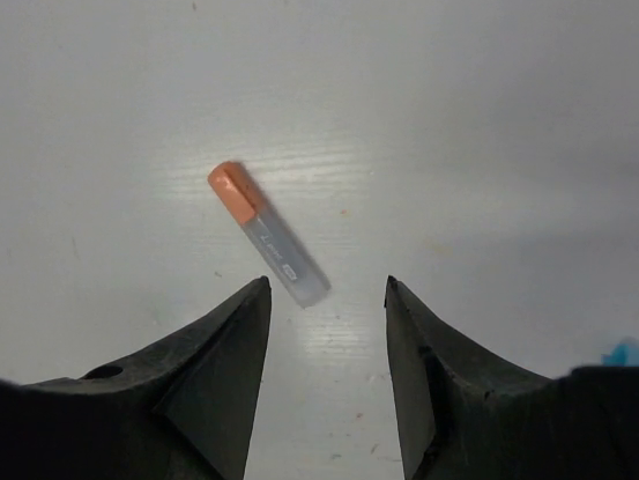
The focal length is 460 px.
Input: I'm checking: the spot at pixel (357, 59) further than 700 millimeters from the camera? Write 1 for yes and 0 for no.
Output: 0
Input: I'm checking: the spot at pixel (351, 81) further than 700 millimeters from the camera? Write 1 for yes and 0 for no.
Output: 0
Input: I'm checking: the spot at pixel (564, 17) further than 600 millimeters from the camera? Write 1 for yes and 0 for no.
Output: 0
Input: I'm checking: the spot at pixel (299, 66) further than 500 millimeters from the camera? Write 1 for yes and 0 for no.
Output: 0
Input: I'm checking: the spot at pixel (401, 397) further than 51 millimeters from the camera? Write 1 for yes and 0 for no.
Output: 1
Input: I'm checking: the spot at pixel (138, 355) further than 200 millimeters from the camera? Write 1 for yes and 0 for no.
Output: 0
